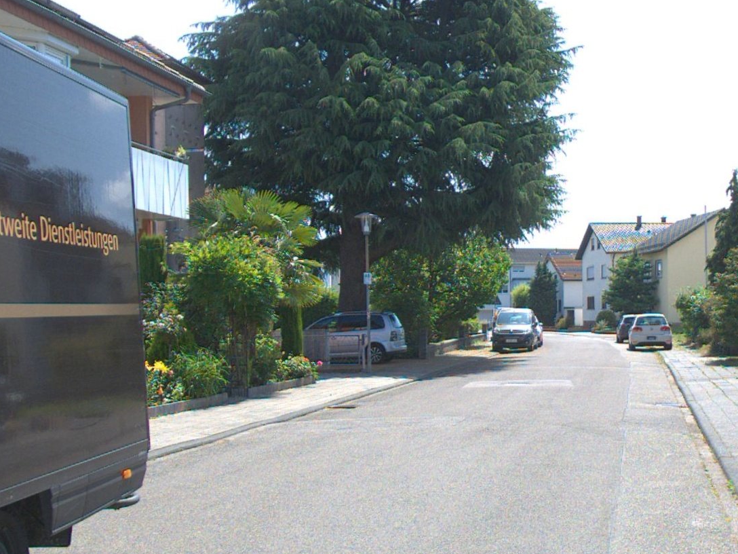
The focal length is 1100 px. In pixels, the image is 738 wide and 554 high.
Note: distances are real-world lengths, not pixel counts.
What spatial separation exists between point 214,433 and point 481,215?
19805mm

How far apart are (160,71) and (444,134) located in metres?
10.6

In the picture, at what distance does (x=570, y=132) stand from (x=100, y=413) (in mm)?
33459

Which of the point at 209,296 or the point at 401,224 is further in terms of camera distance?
the point at 401,224

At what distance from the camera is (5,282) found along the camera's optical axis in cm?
520

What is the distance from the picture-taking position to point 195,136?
36.2 metres

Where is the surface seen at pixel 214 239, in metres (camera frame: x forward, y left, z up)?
(23.03, 3.17, 0.72)

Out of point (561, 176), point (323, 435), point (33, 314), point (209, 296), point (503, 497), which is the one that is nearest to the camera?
point (33, 314)

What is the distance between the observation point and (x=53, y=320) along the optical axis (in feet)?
18.9

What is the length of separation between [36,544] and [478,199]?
2906 centimetres

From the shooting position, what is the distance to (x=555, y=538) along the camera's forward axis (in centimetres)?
755

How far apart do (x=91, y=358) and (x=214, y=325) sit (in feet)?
62.9

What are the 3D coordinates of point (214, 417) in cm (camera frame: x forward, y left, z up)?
(1738, 242, -210)

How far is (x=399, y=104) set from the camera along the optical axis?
32.0m

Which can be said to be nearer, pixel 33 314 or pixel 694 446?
pixel 33 314

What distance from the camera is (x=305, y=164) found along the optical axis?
32912 millimetres

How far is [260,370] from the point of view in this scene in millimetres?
22538

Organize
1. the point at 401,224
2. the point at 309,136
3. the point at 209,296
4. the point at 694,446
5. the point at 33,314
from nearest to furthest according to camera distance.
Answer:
the point at 33,314
the point at 694,446
the point at 209,296
the point at 309,136
the point at 401,224

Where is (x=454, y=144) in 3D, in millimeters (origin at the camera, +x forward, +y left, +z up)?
(31934, -2493, 3659)

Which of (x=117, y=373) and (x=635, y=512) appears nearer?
(x=117, y=373)

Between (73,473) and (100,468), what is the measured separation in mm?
456

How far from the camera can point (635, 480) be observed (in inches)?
398

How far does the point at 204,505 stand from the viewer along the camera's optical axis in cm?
934
